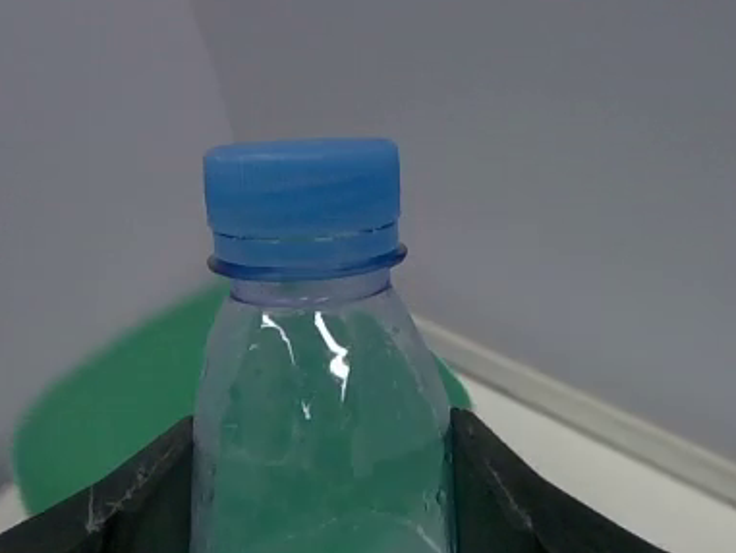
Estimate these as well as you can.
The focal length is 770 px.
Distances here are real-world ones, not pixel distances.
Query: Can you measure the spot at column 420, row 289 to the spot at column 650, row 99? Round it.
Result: approx. 32 cm
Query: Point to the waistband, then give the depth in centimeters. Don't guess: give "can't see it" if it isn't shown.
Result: can't see it
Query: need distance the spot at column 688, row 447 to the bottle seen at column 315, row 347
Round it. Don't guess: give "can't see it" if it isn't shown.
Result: approx. 58 cm
